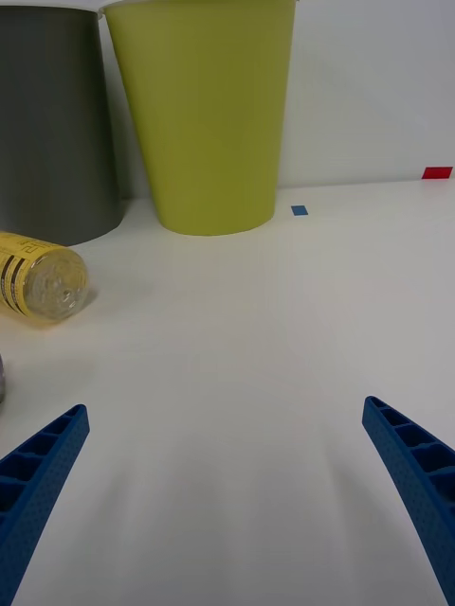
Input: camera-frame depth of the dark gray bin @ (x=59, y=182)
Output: 16.0in
